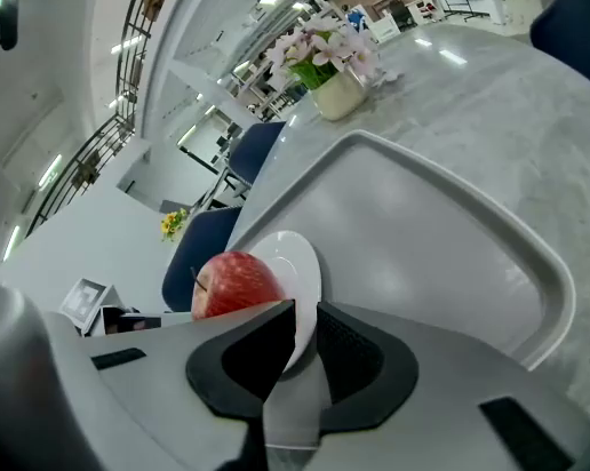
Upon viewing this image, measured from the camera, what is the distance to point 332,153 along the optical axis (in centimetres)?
21.0

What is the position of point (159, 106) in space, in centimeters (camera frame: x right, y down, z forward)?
(-284.5, -253.8, 247.7)

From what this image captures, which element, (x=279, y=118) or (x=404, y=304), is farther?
(x=279, y=118)

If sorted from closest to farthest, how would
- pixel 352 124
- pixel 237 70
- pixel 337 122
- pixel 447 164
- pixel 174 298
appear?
pixel 447 164, pixel 352 124, pixel 337 122, pixel 174 298, pixel 237 70

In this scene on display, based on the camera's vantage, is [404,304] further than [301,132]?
No

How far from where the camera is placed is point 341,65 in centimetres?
19.4

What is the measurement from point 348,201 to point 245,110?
3.086 meters

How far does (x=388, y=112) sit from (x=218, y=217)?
0.497 m

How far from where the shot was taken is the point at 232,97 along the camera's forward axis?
2.187 meters

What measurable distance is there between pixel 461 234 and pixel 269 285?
0.470 feet

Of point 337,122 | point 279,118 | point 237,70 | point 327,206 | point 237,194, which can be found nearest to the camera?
point 327,206

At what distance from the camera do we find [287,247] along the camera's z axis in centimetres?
20.3

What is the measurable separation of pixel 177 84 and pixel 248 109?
1837 mm

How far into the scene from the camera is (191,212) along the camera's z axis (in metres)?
1.111

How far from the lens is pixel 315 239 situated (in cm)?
18.5

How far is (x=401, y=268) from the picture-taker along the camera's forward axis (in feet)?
0.359

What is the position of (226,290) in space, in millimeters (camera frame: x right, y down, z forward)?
(-50, 41, 122)

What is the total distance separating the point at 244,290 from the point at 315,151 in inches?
11.06

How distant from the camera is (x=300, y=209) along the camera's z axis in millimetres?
226

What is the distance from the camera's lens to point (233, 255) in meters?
0.140

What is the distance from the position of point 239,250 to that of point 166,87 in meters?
3.994

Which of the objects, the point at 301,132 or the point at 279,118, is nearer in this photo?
the point at 301,132

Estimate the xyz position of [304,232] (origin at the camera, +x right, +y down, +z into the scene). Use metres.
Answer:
(0.011, -0.003, 0.201)
